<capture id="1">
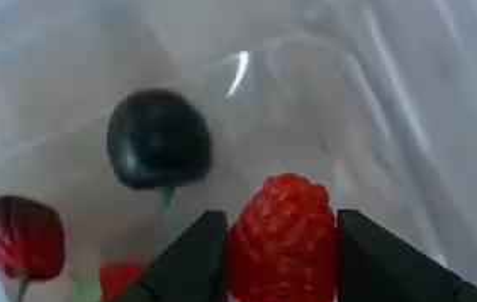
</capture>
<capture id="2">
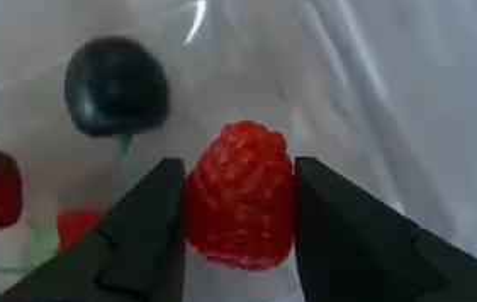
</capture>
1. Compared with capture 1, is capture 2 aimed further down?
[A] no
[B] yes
B
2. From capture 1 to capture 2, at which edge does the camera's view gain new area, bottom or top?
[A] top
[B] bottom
B
